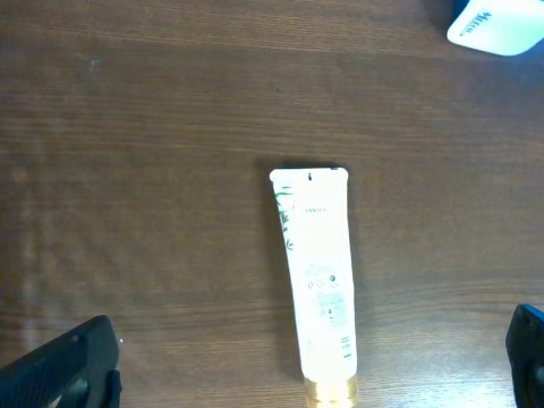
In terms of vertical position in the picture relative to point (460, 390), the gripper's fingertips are further up.
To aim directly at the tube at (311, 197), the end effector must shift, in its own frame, down.
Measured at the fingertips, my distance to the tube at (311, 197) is 24.5 cm.
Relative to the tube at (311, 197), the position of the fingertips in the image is lower.
